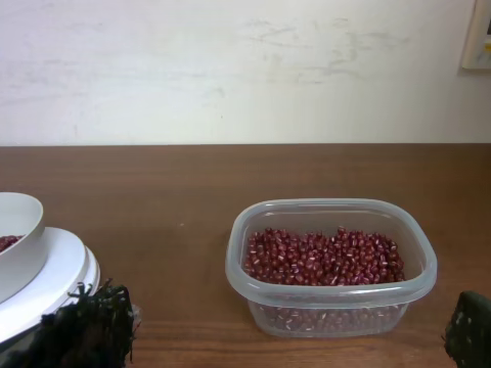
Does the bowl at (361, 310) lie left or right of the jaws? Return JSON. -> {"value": "right"}
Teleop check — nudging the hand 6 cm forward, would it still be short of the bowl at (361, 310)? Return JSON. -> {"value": true}
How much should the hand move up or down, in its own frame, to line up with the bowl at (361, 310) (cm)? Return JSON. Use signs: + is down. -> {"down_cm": 11.5}
